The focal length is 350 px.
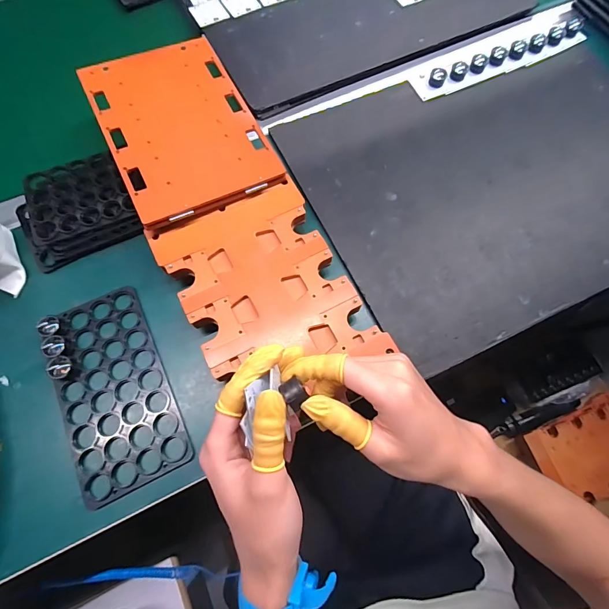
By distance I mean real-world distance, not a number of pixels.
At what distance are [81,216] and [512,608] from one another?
672 mm

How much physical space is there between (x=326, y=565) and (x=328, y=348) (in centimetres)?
27.9

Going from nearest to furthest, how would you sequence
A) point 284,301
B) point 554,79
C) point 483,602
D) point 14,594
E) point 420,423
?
point 420,423, point 284,301, point 483,602, point 554,79, point 14,594

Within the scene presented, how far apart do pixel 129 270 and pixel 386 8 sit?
1.738ft

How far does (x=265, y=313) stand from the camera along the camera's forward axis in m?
0.35

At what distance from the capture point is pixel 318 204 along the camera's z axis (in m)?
0.42

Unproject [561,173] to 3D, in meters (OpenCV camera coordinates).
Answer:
(0.321, -0.163, 0.441)

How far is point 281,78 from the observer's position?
1.578ft

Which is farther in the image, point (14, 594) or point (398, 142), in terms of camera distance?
point (14, 594)

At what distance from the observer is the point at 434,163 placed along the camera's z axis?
1.464 ft

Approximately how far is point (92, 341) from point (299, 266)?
8.94 inches

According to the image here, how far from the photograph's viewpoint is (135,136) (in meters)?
0.39

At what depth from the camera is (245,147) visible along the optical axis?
0.39 m

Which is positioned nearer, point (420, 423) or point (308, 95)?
point (420, 423)

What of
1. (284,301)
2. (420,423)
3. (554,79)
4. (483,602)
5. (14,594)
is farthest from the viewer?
(14,594)

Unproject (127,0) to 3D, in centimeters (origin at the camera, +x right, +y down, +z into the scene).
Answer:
(-27.3, -46.9, 54.6)

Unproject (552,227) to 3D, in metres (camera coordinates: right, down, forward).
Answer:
(0.288, -0.089, 0.410)

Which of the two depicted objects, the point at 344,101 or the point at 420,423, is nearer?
the point at 420,423

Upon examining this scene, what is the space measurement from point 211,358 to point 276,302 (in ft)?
0.27

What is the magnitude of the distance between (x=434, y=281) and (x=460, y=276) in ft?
0.10

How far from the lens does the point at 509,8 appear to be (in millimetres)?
520

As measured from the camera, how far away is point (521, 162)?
0.45 m

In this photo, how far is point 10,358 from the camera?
362mm
